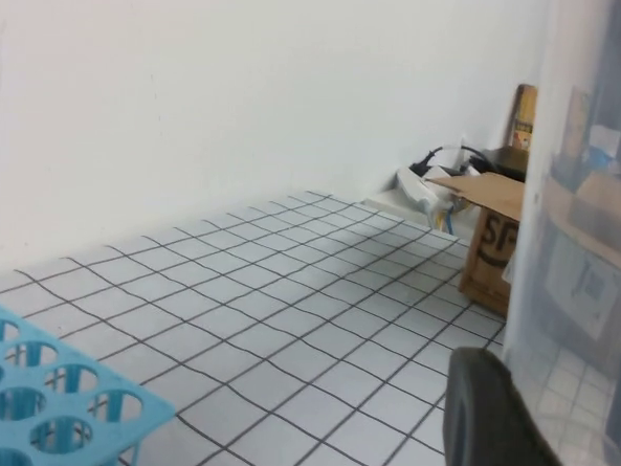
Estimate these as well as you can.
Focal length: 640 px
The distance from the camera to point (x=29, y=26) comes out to 19.1 inches.
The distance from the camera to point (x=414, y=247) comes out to 32.5 inches.
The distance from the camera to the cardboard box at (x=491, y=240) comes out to 24.6 inches.
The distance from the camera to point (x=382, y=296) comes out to 25.1 inches.
